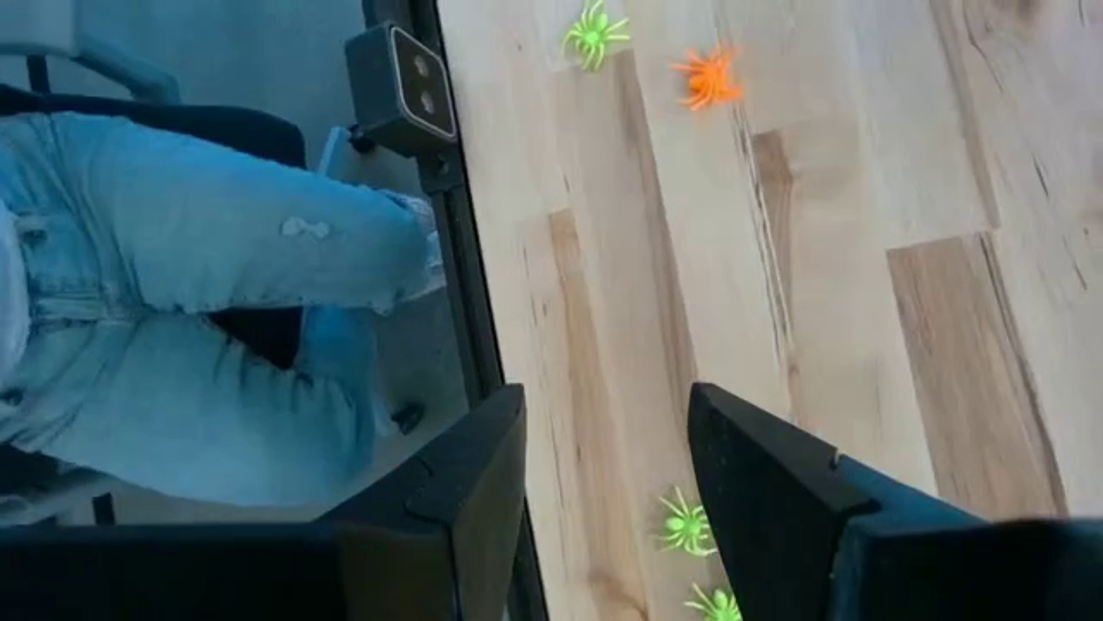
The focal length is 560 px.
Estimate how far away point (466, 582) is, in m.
0.063
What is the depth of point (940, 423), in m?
0.234
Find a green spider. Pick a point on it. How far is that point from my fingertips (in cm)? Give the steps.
Where the fingertips would meet: at (616, 405), depth ≈ 10.9 cm
Green spider: at (686, 523), depth ≈ 26.1 cm
Ahead = object depth - fingertip depth = 26.1 - 10.9 = 15.2 cm
Right of the fingertips ≈ 4.8 cm
Down from the fingertips ≈ 8.1 cm
Distance = √(ahead² + right² + down²) = √(15.2² + 4.8² + 8.1²) = 17.9 cm
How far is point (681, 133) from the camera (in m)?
0.263
